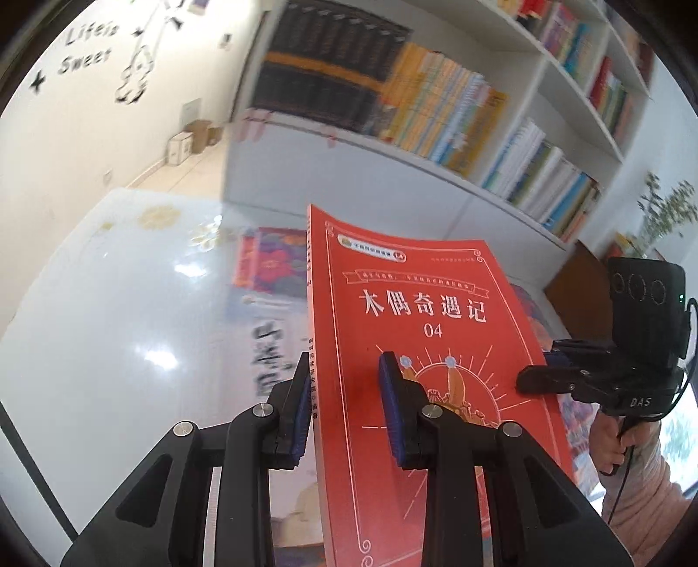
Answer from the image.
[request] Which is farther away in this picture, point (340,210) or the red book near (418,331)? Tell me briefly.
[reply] Of the two, point (340,210) and the red book near (418,331), the farther is point (340,210).
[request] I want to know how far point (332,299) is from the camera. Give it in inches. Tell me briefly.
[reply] Point (332,299) has a depth from the camera of 5.9 inches.
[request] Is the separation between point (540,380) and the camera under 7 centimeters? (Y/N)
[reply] N
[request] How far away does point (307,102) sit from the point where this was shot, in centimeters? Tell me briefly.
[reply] In camera coordinates, point (307,102) has a depth of 37.2 centimeters.
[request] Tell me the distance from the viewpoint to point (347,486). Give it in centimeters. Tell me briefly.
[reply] Seen from the camera, point (347,486) lies at a depth of 9.3 centimeters.
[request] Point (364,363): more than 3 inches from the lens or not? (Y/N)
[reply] Y
